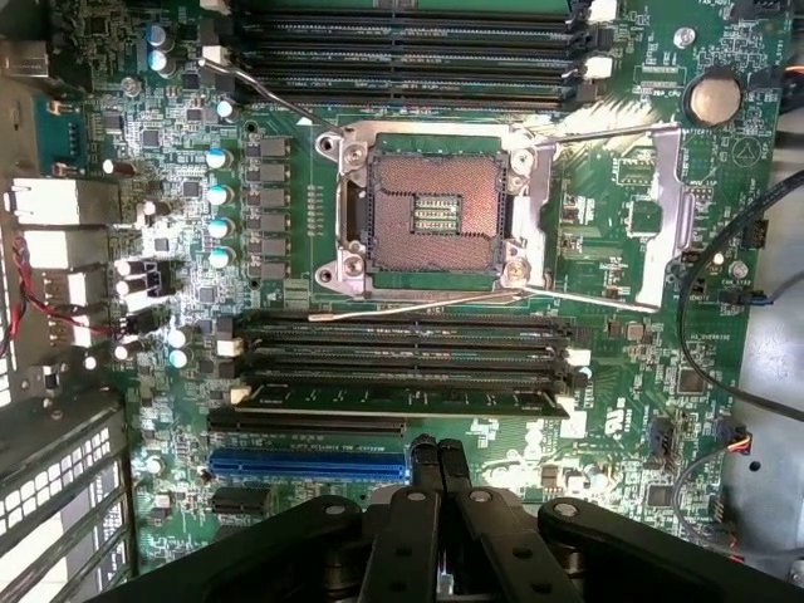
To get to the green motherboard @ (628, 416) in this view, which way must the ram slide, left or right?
right
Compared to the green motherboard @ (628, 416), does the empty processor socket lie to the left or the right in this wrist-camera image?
left
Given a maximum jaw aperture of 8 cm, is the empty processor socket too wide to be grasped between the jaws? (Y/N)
N
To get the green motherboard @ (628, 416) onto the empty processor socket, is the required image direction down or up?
up
